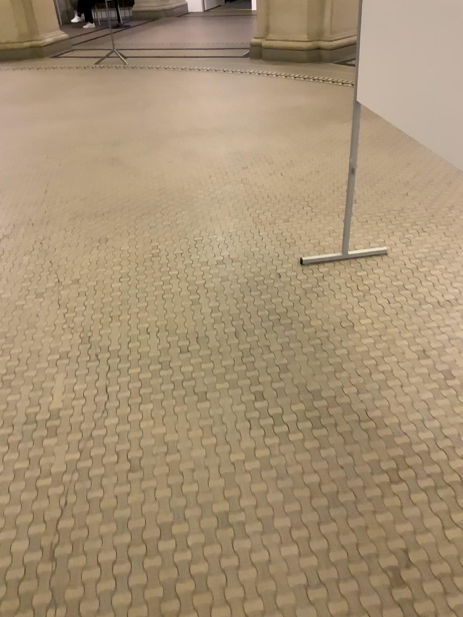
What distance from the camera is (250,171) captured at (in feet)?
11.6

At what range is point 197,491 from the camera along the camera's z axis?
4.87 ft

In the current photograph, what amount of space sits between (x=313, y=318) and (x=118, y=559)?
1179mm

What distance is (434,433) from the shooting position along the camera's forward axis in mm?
1591

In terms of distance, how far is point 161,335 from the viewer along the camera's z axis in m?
2.09

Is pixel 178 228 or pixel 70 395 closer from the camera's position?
pixel 70 395

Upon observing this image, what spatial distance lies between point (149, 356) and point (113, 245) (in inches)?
38.4

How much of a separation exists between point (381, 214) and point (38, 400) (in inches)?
79.7

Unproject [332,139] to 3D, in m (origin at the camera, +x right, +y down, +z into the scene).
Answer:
(0.80, -1.27, 4.02)

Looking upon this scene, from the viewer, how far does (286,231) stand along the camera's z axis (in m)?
2.78

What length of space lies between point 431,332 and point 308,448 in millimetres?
755

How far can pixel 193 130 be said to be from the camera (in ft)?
14.4

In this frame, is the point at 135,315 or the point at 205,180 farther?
the point at 205,180

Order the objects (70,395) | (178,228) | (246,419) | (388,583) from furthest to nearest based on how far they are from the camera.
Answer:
(178,228) > (70,395) > (246,419) > (388,583)

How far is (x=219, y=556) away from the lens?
51.9 inches

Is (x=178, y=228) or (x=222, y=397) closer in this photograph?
(x=222, y=397)

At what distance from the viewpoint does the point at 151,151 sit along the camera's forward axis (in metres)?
3.98

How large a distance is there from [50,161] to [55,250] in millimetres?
1531

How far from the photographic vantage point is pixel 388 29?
1683 mm

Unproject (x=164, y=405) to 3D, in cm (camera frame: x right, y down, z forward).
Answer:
(-23, 36, 177)

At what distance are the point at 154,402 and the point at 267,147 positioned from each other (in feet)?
8.85

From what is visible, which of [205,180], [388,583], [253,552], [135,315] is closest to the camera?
[388,583]

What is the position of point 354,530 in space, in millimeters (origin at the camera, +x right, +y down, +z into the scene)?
(330, 608, 1361)
